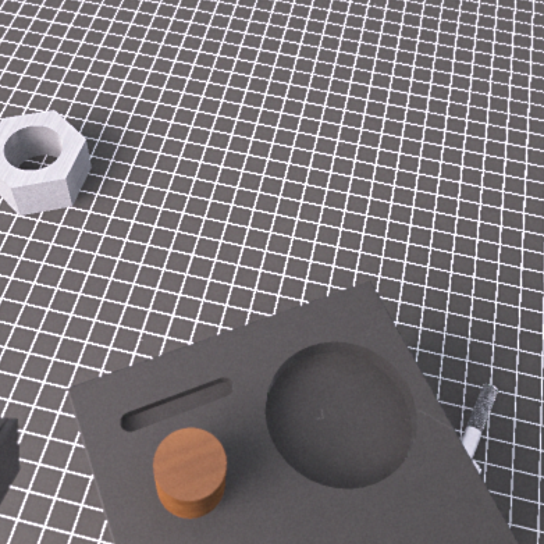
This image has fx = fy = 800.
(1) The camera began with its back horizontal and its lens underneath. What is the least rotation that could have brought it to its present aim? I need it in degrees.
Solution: 31
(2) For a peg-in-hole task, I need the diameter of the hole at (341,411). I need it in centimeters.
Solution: 4
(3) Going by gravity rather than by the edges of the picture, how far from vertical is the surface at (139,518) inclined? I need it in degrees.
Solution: 90
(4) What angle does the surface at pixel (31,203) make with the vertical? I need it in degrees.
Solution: 0
